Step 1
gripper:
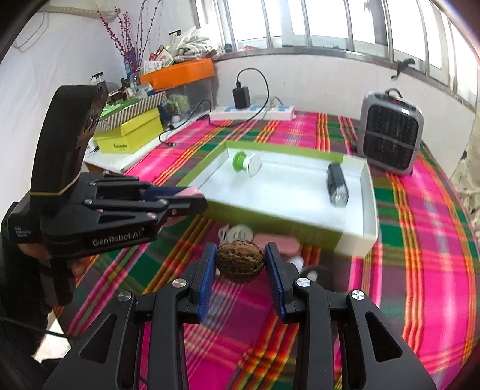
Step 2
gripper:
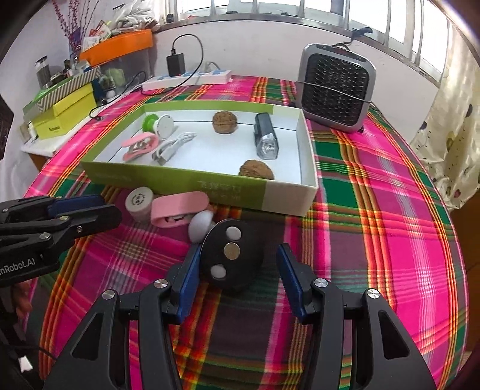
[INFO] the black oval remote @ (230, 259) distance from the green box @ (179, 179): 7 cm.
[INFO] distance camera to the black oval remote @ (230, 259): 11 cm.
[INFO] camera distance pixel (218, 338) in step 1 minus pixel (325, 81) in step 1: -32 cm.
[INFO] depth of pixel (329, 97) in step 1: 48 cm.
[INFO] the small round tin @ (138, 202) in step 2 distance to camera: 14 cm.
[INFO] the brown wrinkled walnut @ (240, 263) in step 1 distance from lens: 10 cm.
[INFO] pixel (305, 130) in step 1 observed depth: 39 cm.
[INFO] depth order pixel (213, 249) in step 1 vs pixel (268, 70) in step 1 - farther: Pixel (268, 70) in step 1.
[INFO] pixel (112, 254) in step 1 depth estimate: 21 cm.
